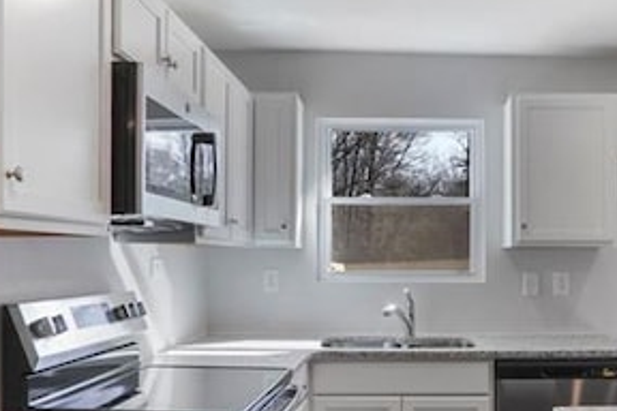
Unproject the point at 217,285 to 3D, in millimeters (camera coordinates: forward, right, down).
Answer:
(3624, -460, 437)

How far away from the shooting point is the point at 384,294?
3.53 metres

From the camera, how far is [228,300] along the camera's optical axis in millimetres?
3609

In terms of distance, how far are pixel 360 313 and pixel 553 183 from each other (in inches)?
48.4

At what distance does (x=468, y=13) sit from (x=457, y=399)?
1.72 metres

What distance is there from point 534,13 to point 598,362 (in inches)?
62.4

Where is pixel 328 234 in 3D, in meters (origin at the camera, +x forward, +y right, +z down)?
(3.60, 0.13, 0.16)

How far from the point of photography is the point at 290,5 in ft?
9.63

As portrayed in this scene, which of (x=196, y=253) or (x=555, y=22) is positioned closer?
(x=555, y=22)

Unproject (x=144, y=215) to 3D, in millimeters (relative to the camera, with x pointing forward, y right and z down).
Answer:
(1802, -409, 30)

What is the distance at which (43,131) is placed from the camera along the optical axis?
1488 mm

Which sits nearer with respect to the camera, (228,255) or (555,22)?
(555,22)

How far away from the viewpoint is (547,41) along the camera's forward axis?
3.23 meters

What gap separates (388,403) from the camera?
2.85 meters

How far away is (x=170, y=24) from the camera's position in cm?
224

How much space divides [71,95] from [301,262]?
2.11 metres

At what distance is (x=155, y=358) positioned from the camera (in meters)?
2.79

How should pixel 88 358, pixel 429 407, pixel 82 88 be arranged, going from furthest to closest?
pixel 429 407 > pixel 88 358 > pixel 82 88

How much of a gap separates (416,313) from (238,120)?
136 centimetres

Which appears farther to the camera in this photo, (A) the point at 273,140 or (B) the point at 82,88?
(A) the point at 273,140

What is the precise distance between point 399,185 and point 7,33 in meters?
2.51

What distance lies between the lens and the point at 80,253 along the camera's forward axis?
2.36m

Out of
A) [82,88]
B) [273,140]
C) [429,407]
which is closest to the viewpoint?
[82,88]
